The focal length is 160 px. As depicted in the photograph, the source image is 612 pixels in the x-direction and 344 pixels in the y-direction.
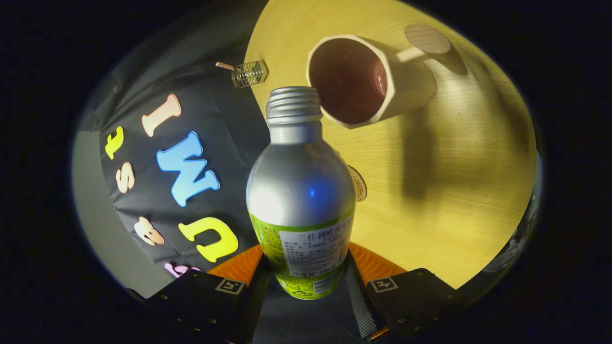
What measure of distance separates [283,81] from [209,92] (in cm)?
59.2

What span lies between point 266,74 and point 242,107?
39.4 cm

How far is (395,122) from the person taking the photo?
0.559 ft

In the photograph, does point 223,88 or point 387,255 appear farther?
point 223,88

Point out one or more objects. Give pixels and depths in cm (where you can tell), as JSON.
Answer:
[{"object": "green-and-white label", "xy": [314, 251], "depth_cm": 7.9}, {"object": "pale yellow wooden table", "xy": [445, 193]}, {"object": "small round coaster", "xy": [359, 183], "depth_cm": 28.3}]

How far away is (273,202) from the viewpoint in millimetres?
71

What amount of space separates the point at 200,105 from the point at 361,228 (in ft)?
3.020

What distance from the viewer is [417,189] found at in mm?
178

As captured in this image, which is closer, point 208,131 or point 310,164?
point 310,164

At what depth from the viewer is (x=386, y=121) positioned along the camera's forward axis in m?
0.182

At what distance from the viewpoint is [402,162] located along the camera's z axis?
0.615 feet

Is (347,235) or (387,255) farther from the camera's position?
(387,255)

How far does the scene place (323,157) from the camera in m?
0.078

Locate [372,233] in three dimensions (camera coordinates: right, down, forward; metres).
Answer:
(0.146, 0.152, 0.299)

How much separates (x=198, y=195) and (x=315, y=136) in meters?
0.766

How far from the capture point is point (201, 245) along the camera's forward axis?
1.975ft

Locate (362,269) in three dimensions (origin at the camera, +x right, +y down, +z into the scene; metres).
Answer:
(0.039, 0.077, 0.084)

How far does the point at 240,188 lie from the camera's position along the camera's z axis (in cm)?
71.0
